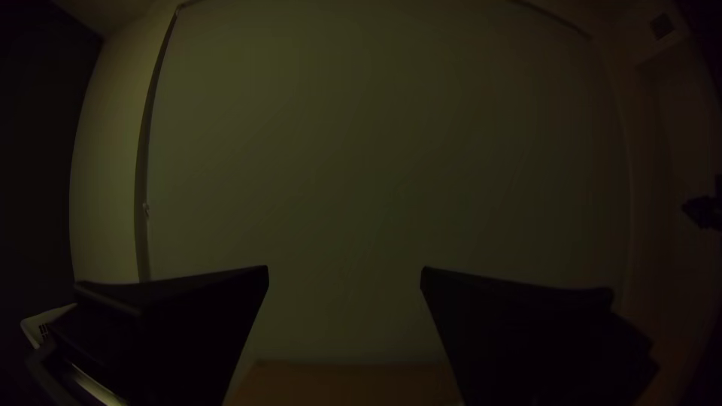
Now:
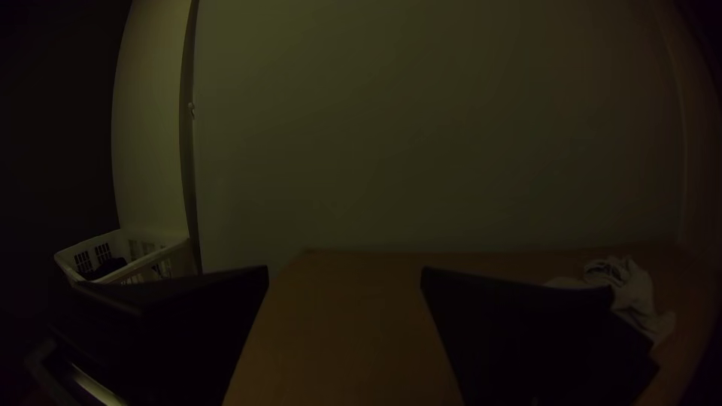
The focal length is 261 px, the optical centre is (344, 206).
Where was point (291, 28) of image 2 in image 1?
[242, 146]
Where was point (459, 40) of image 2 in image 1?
[406, 169]
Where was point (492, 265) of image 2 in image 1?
[422, 377]
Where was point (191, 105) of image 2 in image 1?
[146, 205]
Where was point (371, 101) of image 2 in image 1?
[316, 235]
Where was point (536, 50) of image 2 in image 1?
[482, 170]
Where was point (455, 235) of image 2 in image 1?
[391, 347]
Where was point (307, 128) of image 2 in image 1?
[256, 256]
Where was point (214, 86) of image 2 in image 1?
[168, 195]
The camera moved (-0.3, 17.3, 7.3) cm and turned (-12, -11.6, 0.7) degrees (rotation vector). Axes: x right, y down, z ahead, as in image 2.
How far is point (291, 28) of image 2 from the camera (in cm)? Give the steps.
In image 1: (242, 146)
Lens distortion: too large to triangulate
Estimated depth ≈ 53.8 cm
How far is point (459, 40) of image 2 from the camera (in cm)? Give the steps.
In image 1: (406, 169)
Lens distortion: too large to triangulate
Estimated depth ≈ 47.1 cm
